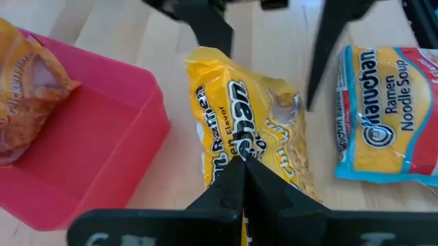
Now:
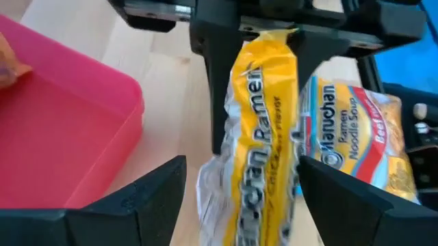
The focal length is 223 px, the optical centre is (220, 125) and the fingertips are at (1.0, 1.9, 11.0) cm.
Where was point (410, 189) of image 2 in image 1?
out of view
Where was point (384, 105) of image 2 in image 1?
out of view
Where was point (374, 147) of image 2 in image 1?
[435, 113]
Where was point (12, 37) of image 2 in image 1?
[65, 60]
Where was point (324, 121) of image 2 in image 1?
[365, 93]
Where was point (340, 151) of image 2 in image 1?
[388, 123]
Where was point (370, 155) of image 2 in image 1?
[431, 123]
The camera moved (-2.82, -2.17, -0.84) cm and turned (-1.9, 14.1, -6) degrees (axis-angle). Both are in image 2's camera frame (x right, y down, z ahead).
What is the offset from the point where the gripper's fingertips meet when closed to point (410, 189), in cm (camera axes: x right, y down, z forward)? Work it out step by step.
In image 1: out of view, so can't triangulate
Estimated depth ≈ 21.1 cm
Right of the camera ≈ 18.2 cm
Down from the camera ≈ 6.2 cm
From the fingertips = (right, down, depth) - fingertips = (18.2, 6.2, 21.1) - (1.0, 1.9, 11.0) = (17.2, 4.3, 10.1) cm
Between the fingers? no
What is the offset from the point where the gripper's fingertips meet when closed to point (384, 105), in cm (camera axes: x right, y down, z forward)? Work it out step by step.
In image 1: out of view, so can't triangulate
Estimated depth ≈ 24.1 cm
Right of the camera ≈ 18.0 cm
Down from the camera ≈ -2.2 cm
From the fingertips = (right, down, depth) - fingertips = (18.0, -2.2, 24.1) - (1.0, 1.9, 11.0) = (17.0, -4.1, 13.1) cm
Between the fingers? no
